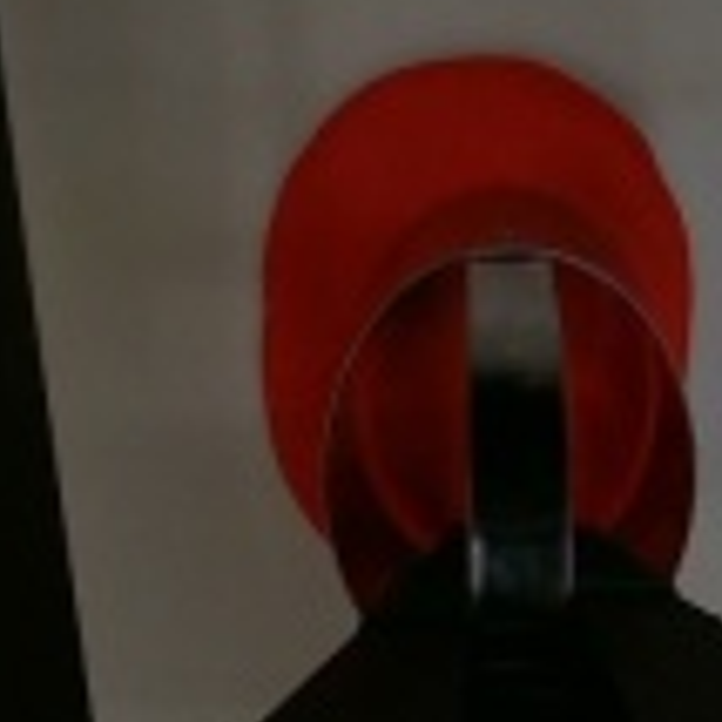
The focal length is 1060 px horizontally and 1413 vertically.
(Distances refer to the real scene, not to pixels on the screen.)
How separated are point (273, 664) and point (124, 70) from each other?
100mm

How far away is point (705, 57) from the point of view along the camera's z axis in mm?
193

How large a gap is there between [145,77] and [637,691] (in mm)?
151

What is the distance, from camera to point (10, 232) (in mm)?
224

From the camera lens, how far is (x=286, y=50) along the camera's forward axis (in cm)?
20.7

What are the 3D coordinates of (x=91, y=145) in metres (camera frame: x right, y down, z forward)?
(-0.053, -0.032, 0.217)

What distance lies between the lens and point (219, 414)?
0.23 meters

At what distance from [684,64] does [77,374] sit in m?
0.13

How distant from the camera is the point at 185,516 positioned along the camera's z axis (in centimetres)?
23.2

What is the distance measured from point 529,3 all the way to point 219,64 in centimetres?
6.0

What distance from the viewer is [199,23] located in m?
0.21

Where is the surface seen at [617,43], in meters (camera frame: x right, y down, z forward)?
(0.048, -0.044, 0.196)

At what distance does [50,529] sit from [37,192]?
0.06m

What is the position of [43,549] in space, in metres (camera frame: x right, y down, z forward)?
(-0.070, 0.032, 0.239)

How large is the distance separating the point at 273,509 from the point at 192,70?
0.07 metres

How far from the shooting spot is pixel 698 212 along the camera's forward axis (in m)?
0.20

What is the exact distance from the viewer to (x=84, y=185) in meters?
0.22

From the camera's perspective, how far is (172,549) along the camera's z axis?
0.23 m
